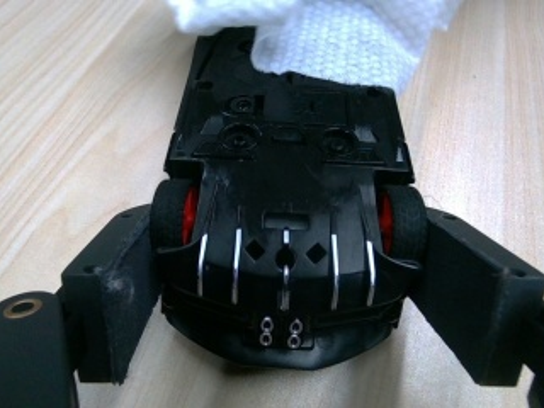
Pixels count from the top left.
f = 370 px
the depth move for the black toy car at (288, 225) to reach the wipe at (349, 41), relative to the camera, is farther
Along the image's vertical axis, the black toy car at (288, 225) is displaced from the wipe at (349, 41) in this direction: down.
